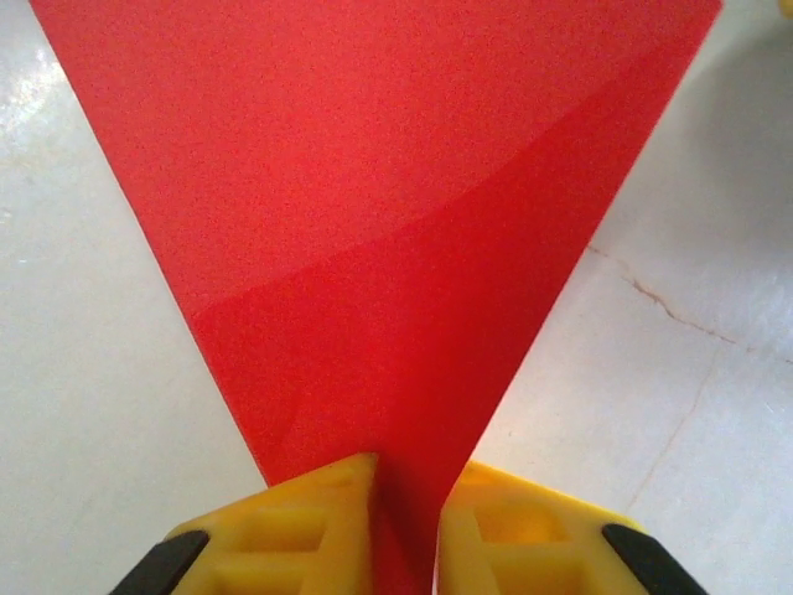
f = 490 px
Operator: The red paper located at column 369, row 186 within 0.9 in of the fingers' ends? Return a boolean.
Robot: False
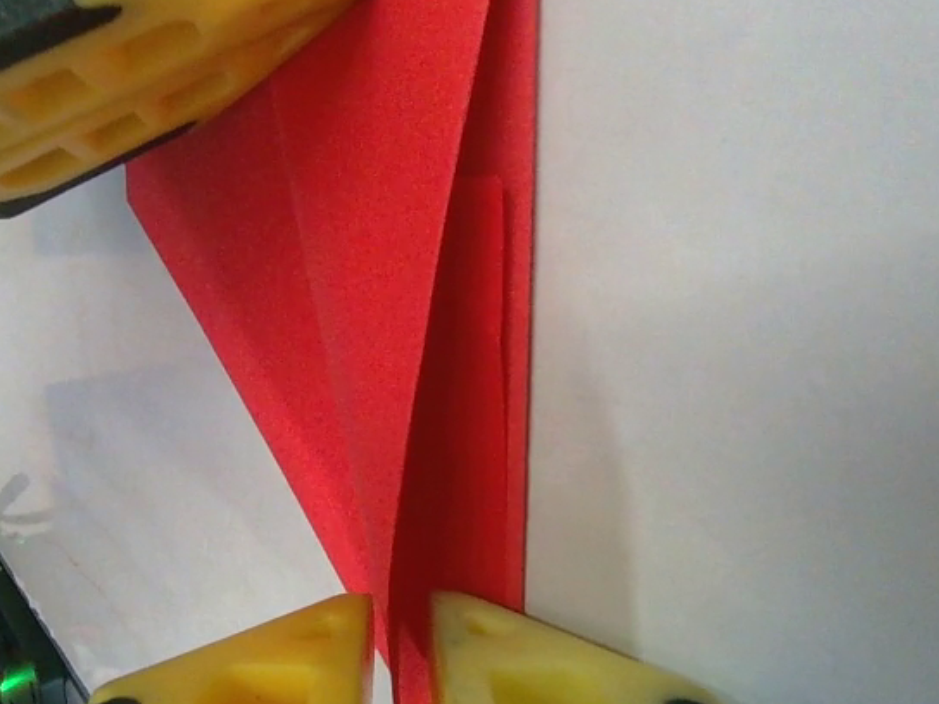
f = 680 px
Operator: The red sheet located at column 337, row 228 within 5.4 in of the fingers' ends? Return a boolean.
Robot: True
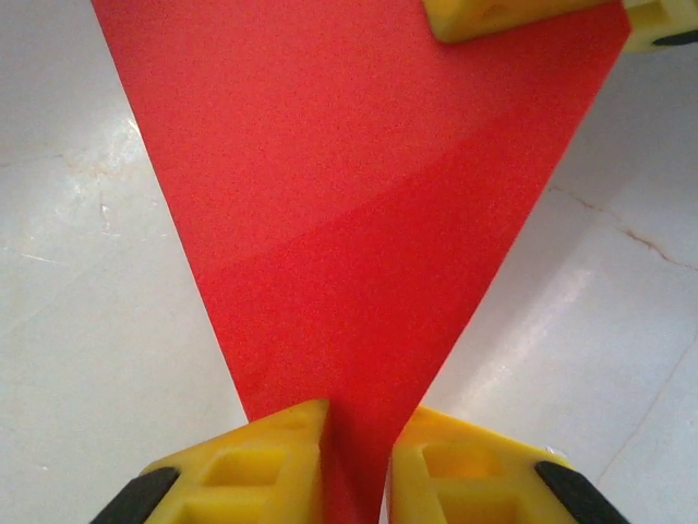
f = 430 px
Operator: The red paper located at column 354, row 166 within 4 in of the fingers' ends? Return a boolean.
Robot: True
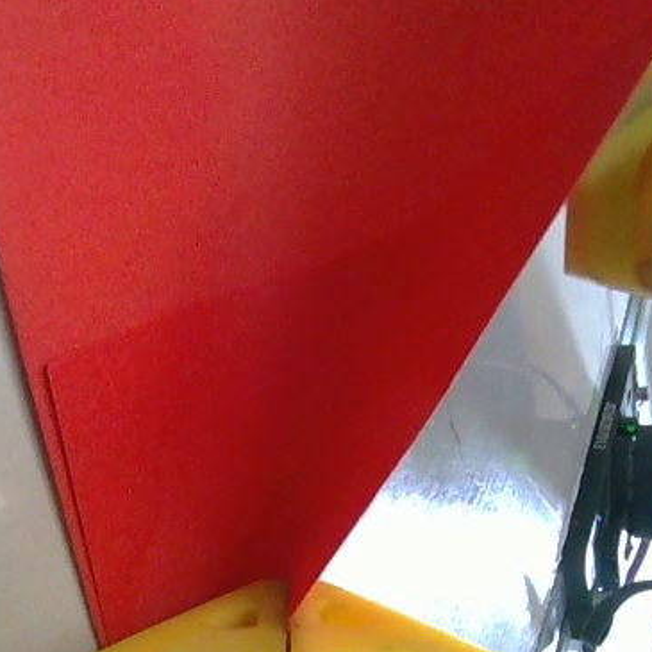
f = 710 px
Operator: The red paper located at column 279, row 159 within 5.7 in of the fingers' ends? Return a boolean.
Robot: True
